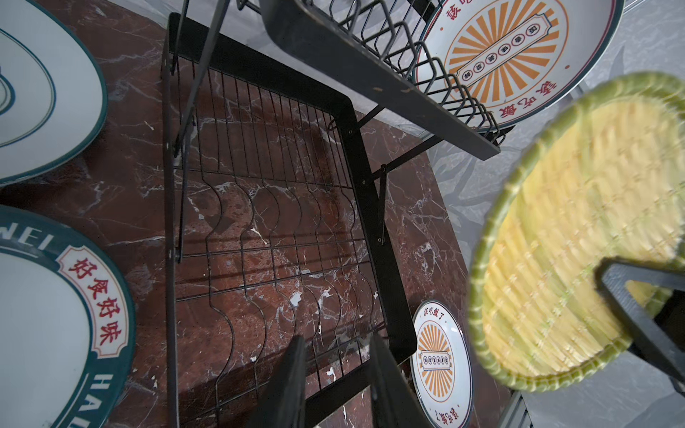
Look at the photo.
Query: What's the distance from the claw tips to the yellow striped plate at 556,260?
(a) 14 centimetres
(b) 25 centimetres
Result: (a)
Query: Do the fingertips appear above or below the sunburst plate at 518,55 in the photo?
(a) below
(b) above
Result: (a)
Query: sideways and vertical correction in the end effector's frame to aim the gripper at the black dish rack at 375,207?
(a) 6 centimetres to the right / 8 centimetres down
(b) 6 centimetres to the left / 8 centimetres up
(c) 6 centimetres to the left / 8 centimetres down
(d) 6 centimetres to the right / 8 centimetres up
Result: (a)
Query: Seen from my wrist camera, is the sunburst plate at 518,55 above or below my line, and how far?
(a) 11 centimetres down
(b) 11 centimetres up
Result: (b)
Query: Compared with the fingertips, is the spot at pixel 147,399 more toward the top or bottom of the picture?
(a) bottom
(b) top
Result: (a)
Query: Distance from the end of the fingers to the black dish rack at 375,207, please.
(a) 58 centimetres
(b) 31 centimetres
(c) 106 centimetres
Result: (b)
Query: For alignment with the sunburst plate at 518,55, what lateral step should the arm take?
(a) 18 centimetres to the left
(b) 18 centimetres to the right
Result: (b)
